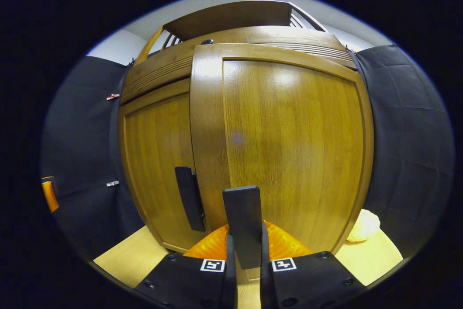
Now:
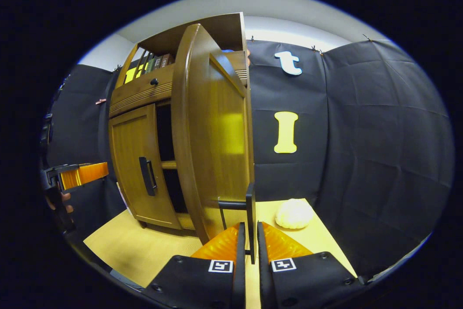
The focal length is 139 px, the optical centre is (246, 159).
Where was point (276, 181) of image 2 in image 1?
hidden
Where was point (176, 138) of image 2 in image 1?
moved
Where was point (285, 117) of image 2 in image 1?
hidden
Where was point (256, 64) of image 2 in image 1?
hidden
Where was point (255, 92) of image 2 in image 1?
hidden
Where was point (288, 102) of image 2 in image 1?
hidden
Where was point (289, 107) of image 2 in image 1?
hidden
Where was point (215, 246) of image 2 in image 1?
on the gripper
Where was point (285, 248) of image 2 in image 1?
on the gripper
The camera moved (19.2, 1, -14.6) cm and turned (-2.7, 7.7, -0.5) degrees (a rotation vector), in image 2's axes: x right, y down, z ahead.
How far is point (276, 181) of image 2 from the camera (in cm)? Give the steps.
Match in image 1: hidden, so can't triangulate
Depth ≈ 102.8 cm
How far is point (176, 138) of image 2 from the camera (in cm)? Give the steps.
Match in image 1: it moved, so can't triangulate
Depth ≈ 10.0 cm
